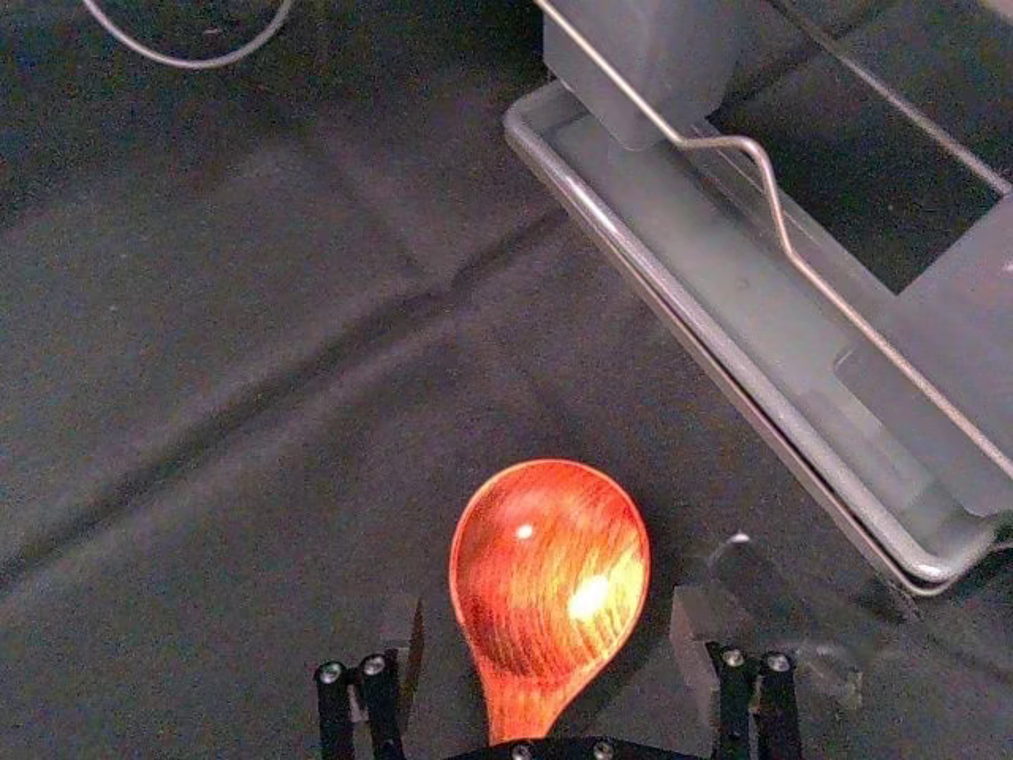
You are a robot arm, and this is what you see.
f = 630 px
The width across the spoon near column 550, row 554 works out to 0.06 meters.
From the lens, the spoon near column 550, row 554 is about 0.20 meters away.
